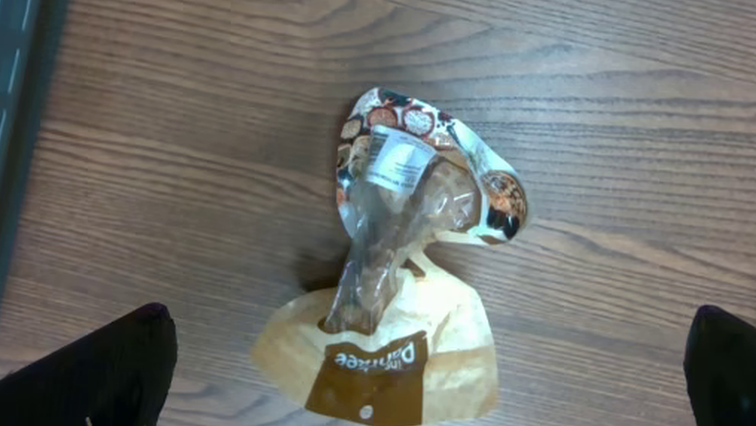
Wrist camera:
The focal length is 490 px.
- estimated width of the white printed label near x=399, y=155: 0.034 meters
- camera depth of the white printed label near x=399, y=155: 0.290 meters
